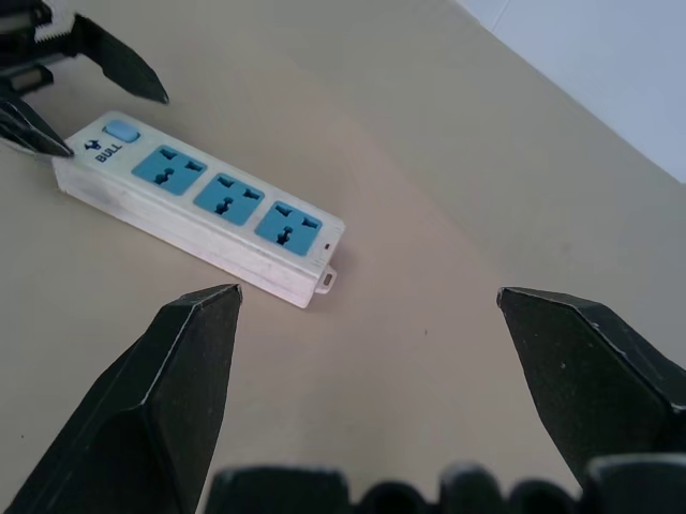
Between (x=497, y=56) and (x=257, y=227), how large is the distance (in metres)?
0.525

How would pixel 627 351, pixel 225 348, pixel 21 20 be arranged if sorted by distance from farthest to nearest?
pixel 21 20
pixel 225 348
pixel 627 351

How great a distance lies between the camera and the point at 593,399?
6.9 centimetres

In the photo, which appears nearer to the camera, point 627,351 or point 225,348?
point 627,351

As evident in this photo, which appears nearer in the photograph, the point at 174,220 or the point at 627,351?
the point at 627,351

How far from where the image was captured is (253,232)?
0.255 metres

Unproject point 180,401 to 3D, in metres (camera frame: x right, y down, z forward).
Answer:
(-0.025, 0.023, 0.066)

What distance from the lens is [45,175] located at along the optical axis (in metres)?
0.266

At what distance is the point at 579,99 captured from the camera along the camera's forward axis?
55.3 cm

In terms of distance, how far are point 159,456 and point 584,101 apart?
0.645m

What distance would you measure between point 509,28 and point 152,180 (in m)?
0.561

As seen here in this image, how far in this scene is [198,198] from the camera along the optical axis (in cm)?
25.8

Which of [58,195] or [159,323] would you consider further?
[58,195]

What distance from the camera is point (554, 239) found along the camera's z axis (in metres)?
0.399

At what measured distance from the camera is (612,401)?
0.065 m

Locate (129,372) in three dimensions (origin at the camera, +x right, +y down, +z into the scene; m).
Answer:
(-0.031, 0.017, 0.062)

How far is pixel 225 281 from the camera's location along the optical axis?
0.266 meters

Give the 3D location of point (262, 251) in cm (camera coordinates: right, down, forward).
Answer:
(-4.4, -0.3, 25.0)

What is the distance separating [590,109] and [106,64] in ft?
1.836

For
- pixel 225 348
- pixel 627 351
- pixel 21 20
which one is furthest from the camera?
pixel 21 20

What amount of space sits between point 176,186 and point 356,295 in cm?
13.5

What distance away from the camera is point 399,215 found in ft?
1.154
